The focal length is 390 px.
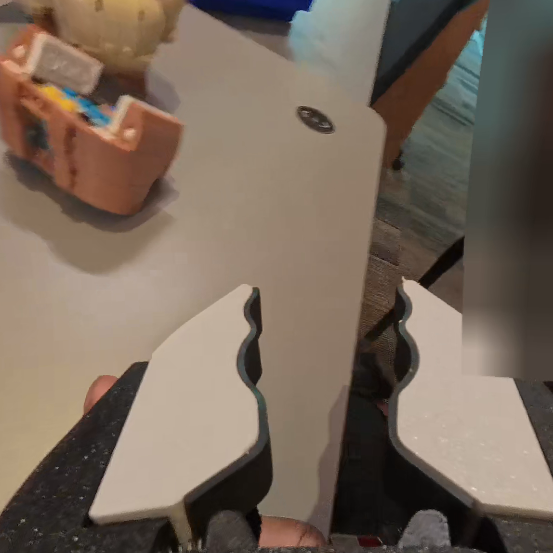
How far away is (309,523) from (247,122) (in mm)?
260

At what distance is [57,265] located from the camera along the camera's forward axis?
0.591 ft

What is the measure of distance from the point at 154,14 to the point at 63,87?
6.1 cm

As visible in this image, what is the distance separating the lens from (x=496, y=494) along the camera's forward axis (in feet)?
0.182

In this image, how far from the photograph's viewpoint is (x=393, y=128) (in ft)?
4.993

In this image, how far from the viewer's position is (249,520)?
129 millimetres

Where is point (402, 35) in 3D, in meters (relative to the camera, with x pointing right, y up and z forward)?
(0.234, 0.427, 0.719)

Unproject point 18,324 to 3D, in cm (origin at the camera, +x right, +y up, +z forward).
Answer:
(-9.4, -2.0, 16.0)

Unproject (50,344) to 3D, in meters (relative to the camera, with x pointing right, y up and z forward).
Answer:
(-0.083, -0.027, 0.158)

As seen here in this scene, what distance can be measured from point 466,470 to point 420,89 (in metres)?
1.587

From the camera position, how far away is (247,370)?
0.327ft

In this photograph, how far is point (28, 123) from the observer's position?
183mm

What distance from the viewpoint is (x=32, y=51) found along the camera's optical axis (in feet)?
0.604

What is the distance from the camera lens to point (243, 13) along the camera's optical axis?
1.992ft

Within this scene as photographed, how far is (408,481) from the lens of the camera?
0.065 meters
